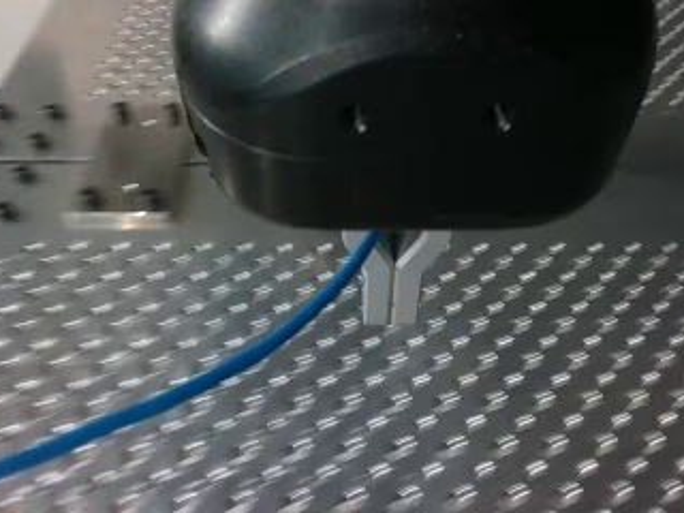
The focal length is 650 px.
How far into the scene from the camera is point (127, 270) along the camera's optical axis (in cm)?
30.8

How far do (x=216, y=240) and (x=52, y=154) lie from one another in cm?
12.0

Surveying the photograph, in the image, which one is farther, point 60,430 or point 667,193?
point 667,193

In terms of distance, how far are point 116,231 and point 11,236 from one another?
0.163 ft

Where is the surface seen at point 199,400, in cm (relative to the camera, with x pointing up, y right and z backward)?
(-5.8, -5.7, -25.9)

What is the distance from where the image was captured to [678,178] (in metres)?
0.38

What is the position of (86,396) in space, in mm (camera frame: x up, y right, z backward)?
(-56, -102, -258)

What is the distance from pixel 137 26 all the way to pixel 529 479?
410 mm

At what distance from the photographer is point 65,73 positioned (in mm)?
432

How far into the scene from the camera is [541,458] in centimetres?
24.9

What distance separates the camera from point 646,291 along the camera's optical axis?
315mm

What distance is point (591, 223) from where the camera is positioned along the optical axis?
1.146 feet

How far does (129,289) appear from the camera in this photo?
0.30 meters

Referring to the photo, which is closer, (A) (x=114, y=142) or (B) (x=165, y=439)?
(B) (x=165, y=439)

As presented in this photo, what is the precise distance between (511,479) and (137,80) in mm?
338

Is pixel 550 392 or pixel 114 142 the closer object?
pixel 550 392

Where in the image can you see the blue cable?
[204, 377]

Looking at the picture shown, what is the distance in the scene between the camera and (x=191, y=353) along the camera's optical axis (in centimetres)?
27.6
